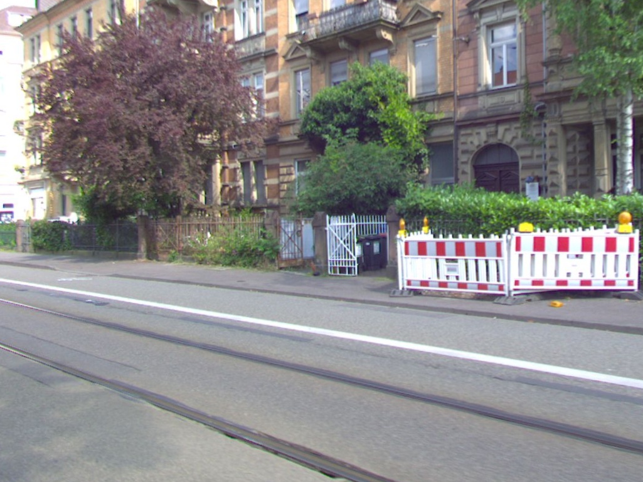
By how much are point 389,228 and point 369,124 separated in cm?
480

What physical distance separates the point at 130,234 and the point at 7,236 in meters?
13.1

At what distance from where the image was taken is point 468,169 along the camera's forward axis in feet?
64.2

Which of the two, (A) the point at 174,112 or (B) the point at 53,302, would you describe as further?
(A) the point at 174,112

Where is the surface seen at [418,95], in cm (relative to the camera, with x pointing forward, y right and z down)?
(2116, 337, -487)

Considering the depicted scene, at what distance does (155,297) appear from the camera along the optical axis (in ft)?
42.3

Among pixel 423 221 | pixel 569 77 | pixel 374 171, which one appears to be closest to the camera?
pixel 423 221

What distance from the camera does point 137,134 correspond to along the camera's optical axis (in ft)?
72.3

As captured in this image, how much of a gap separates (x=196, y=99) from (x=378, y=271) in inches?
352

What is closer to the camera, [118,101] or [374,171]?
[374,171]

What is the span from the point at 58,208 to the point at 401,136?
32668mm

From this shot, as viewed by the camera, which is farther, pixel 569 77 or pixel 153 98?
pixel 153 98

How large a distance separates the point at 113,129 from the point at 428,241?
48.7ft

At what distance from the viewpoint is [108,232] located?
25.5 metres

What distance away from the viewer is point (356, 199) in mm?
18533

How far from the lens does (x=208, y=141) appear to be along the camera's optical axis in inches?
1174

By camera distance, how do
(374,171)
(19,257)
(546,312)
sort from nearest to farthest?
(546,312)
(374,171)
(19,257)

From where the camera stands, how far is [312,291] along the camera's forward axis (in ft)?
41.7

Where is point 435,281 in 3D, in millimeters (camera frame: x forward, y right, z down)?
(10960, 2035, 701)

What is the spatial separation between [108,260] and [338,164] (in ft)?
34.4

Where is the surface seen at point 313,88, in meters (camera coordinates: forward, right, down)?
(25.13, -0.26, -5.98)

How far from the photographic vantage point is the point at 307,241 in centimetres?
1826

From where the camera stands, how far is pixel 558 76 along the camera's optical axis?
15072mm
